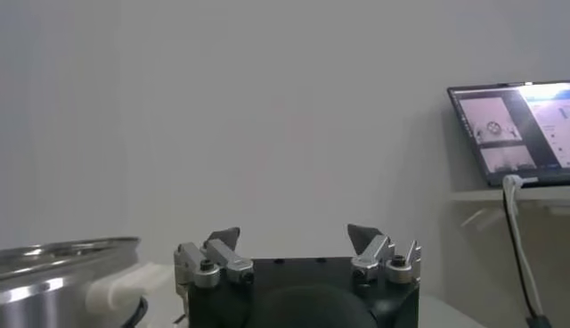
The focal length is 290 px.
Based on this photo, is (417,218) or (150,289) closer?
(150,289)

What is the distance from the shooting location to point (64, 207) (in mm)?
621

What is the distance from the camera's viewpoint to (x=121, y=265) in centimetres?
26.5

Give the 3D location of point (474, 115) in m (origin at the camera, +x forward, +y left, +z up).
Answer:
(0.648, -0.418, 0.120)

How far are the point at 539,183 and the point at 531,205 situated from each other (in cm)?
11.3

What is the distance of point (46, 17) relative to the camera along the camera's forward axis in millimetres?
663

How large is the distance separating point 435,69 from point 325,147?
0.331 meters

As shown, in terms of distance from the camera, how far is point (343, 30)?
69.2 cm

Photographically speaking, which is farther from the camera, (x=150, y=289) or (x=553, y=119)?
(x=553, y=119)

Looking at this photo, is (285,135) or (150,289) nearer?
(150,289)

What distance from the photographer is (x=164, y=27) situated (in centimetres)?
67.5

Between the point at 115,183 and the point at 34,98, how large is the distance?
259 mm

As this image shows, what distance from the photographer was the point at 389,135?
2.215ft

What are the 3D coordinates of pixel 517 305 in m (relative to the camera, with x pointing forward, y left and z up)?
(0.647, -0.513, -0.303)

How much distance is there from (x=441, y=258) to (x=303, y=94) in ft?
1.580

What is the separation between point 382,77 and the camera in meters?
0.688

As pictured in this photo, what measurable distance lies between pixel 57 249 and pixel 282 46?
57.2 cm

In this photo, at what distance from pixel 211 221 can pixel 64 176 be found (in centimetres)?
33.0

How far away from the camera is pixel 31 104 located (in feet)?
2.086

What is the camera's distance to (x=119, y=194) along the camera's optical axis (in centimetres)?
63.4

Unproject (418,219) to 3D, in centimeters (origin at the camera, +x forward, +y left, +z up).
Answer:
(66.0, -29.7, -11.4)
